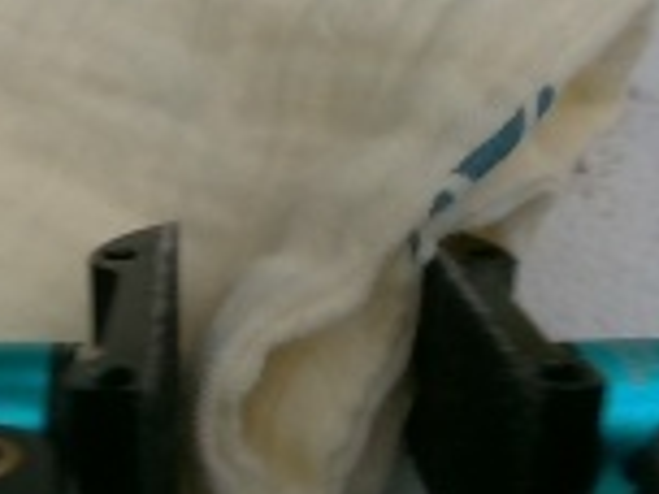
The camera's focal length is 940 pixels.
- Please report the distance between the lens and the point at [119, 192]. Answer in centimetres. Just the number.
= 10.6
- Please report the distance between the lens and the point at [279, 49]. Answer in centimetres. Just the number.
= 10.9
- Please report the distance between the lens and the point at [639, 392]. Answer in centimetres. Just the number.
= 7.6
